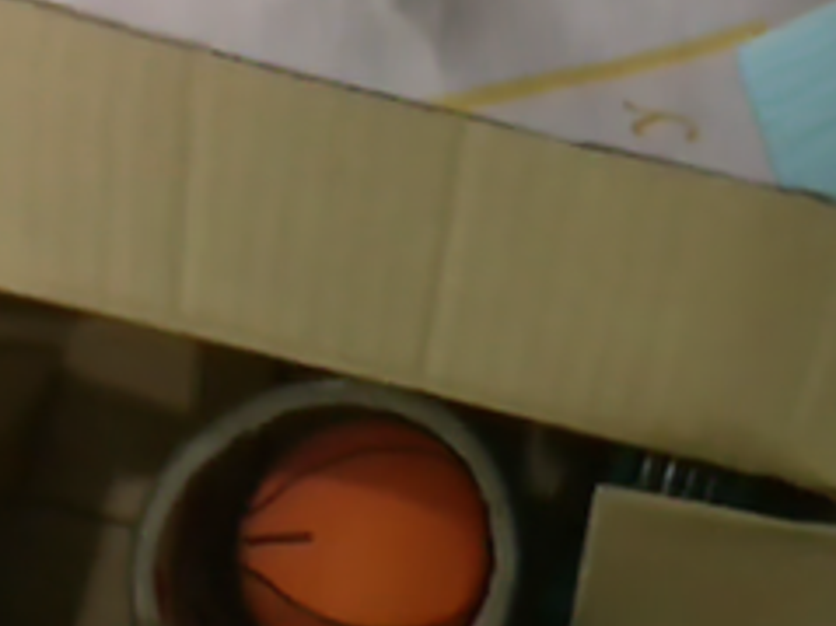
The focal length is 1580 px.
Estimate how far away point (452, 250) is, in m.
0.26
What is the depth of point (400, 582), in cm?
35.9
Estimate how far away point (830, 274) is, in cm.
25.6
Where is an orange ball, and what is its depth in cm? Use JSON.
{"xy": [362, 522], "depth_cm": 35.8}
